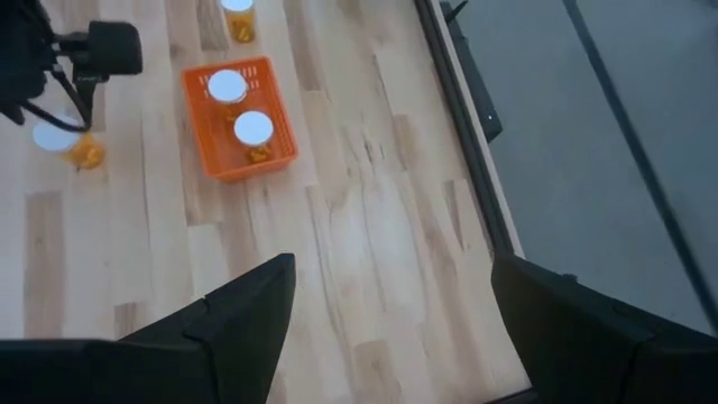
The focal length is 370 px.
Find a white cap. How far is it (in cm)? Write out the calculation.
Position in the image: (252, 124)
Opposite edges: (235, 129), (273, 129)
Apparent size = 273 - 235 = 38 px
Physical size ~ 4.5 cm
Distance from the camera = focal length * physical size / apparent size = 370 * 4.5 / 38 = 43.8 cm
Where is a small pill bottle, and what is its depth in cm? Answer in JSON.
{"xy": [240, 26], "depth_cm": 51.7}
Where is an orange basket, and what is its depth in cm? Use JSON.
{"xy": [232, 152], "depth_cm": 49.4}
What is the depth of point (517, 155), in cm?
155.9
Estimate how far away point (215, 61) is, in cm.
53.2
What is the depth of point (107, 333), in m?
0.41
